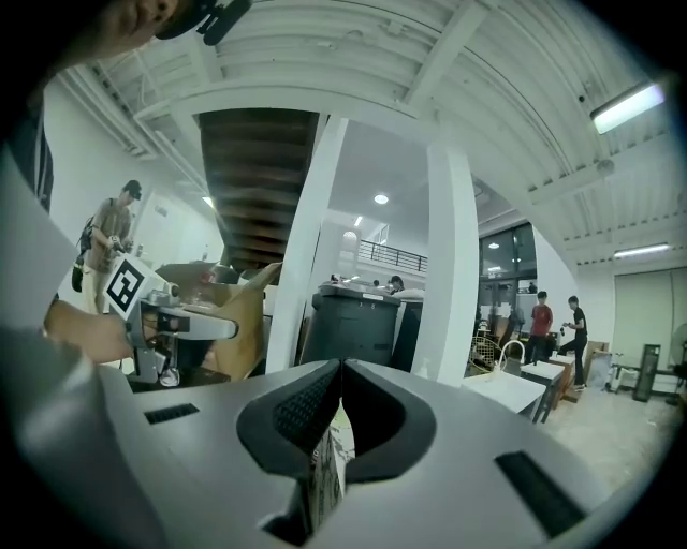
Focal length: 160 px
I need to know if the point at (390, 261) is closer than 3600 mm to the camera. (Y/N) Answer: N
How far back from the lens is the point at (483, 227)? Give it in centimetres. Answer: Roughly 519.4 cm.
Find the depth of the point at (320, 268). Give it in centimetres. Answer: It's about 198.5 cm away.
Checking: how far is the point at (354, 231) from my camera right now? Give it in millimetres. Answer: Roughly 2103 mm.
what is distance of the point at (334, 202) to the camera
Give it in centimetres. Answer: It's roughly 576.0 cm from the lens.
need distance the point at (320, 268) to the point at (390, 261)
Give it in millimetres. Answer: My estimate is 5350 mm.
